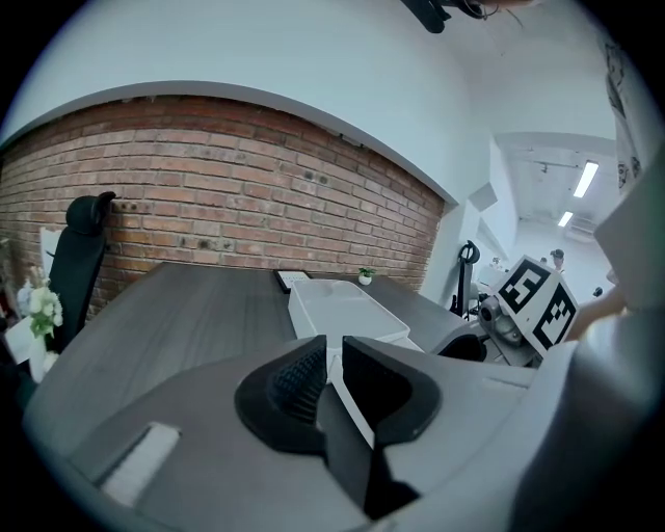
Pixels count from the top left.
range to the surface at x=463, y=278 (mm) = 950
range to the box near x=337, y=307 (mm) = 337
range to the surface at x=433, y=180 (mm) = 781
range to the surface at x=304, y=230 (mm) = 672
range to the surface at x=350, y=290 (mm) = 440
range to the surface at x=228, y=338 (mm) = 256
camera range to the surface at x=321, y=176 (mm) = 631
